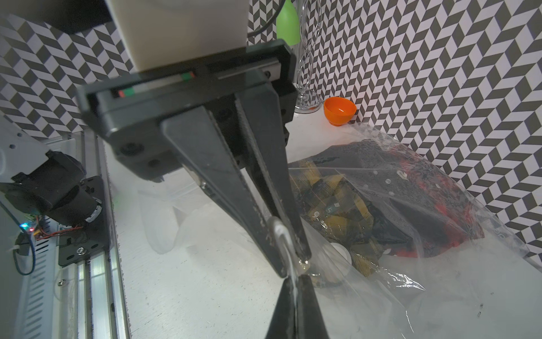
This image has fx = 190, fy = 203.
depth of the spot at (319, 124) (meters) = 0.674
the spot at (152, 255)-the spot at (390, 45) closer to camera = spot at (152, 255)
the spot at (336, 67) observed depth (meters) = 0.630
